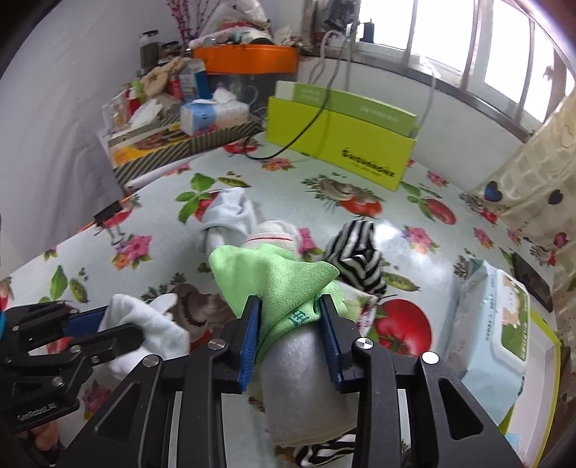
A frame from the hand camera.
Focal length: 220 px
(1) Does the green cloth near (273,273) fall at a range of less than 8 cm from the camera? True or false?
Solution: false
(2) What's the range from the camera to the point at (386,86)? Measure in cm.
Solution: 37.4 cm from the camera.
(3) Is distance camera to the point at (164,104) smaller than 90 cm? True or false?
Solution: true
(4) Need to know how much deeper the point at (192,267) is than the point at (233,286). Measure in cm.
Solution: 6.1 cm farther.
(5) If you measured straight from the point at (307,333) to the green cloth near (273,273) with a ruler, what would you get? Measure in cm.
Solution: About 3.9 cm, straight-line.
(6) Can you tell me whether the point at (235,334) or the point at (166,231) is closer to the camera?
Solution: The point at (235,334) is closest.
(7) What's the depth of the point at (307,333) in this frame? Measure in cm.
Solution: It's 10.2 cm away.
